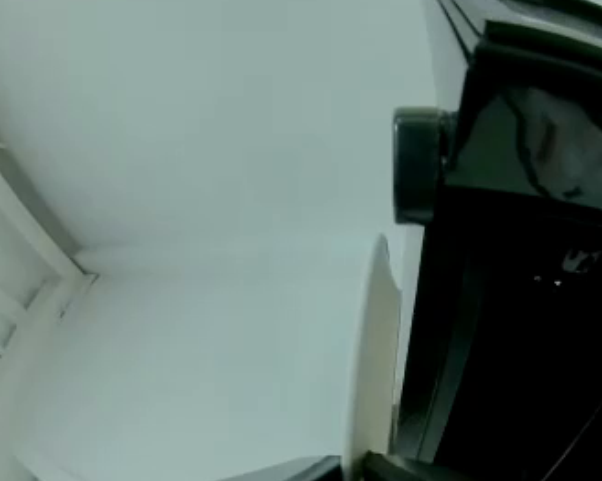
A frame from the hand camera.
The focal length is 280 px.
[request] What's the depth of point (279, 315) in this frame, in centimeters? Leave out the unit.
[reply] 93.0
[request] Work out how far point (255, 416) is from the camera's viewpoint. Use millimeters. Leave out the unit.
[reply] 685
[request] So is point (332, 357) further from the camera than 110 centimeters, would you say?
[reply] no
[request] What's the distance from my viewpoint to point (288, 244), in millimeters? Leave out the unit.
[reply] 987
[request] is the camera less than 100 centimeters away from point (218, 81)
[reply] yes
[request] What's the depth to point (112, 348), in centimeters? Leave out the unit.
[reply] 103.2
